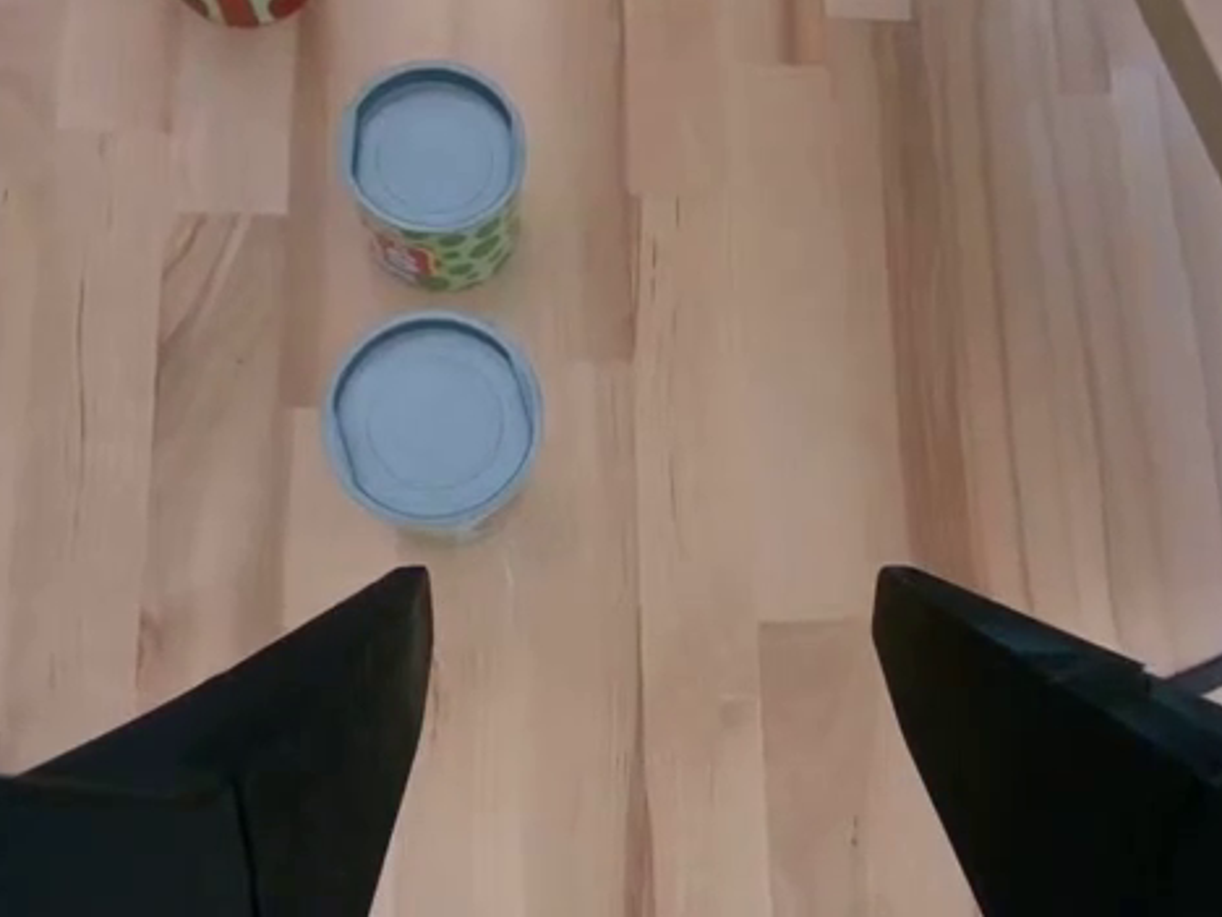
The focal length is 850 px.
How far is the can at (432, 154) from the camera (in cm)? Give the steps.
Actual size ≈ 8.0 cm
Endpoints: (432, 64), (432, 288)
Size in the image = 288 - 64 = 224 px
Distance = focal length × actual size / size in the image = 850 × 8.0 / 224 = 30.4 cm
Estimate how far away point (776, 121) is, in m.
0.371
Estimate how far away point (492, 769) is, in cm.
31.6
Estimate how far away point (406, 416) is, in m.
0.251
